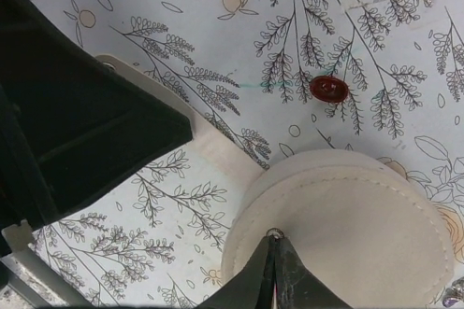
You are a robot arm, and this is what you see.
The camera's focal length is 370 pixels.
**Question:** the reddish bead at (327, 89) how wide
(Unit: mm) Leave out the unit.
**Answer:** 12

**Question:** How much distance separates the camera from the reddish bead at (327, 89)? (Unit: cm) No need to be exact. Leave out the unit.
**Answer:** 18

